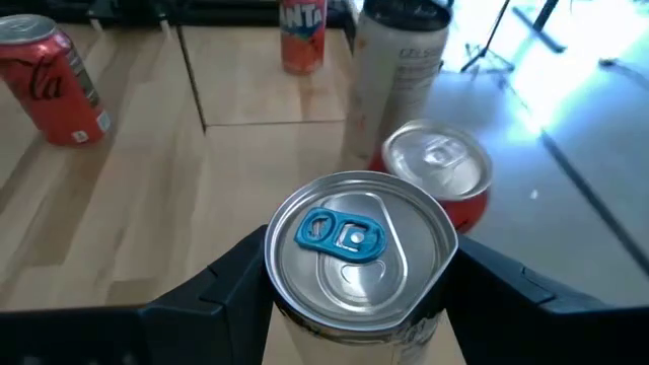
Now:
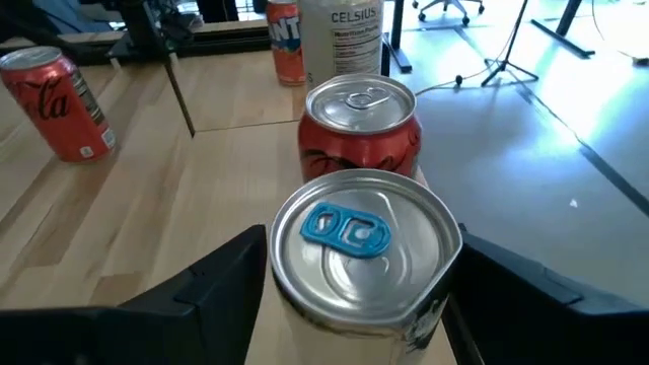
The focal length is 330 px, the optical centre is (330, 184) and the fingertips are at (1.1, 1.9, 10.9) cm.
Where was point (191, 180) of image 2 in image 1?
[209, 181]
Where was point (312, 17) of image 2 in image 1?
[376, 49]
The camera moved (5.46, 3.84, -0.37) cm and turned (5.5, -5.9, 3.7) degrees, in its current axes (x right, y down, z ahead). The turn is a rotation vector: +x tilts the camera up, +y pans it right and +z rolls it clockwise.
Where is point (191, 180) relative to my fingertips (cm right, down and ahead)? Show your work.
Match in image 1: (209, 181)
Lens distortion: small
With the camera's turn undone = (209, 181) rotated by (-5.5, 5.9, -3.7) degrees = (247, 219)
Disparity in x = 247 - 191 = 56 px
Pixels from centre = 247 - 330 = -83 px
Depth = (focal length * move right - pixels from centre * move ahead) / disparity = (330 * 5.46 - (-83) * (-0.37)) / 56 = (1801.8 - 30.71) / 56 = 1771.09 / 56 = 31.6 cm
Right of the camera = (x - centre x) * depth / focal length = (191 - 330) * 31.6 / 330 = -13.3 cm
Down from the camera = (y - centre y) * depth / focal length = (180 - 184) * 31.6 / 330 = -0.4 cm
Offset = (right, down, depth) - fingertips = (-13.3, -0.4, 31.6) - (1.1, 1.9, 10.9) = (-14.4, -2.3, 20.7) cm
Between the fingers? no
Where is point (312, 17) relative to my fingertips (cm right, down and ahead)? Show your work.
Match in image 1: (376, 49)
Lens distortion: small
With the camera's turn undone = (376, 49) rotated by (-5.5, 5.9, -3.7) degrees = (401, 79)
Disparity in x = 401 - 312 = 89 px
Pixels from centre = 401 - 330 = 71 px
Depth = (focal length * move right - pixels from centre * move ahead) / disparity = (330 * 5.46 - 71 * (-0.37)) / 89 = (1801.8 - (-26.27)) / 89 = 1828.07 / 89 = 20.5 cm
Right of the camera = (x - centre x) * depth / focal length = (312 - 330) * 20.5 / 330 = -1.1 cm
Down from the camera = (y - centre y) * depth / focal length = (17 - 184) * 20.5 / 330 = -10.4 cm
Offset = (right, down, depth) - fingertips = (-1.1, -10.4, 20.5) - (1.1, 1.9, 10.9) = (-2.2, -12.3, 9.6) cm
Between the fingers? no
